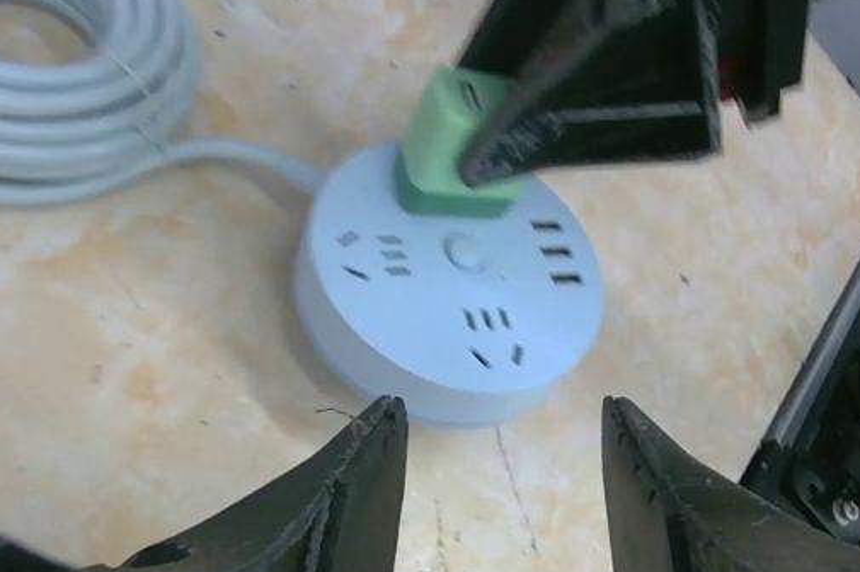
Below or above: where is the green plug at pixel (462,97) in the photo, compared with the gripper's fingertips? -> Above.
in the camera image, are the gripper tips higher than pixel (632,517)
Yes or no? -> Yes.
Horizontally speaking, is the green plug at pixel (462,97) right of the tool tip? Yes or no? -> No.
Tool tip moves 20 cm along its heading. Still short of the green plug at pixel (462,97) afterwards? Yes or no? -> No.
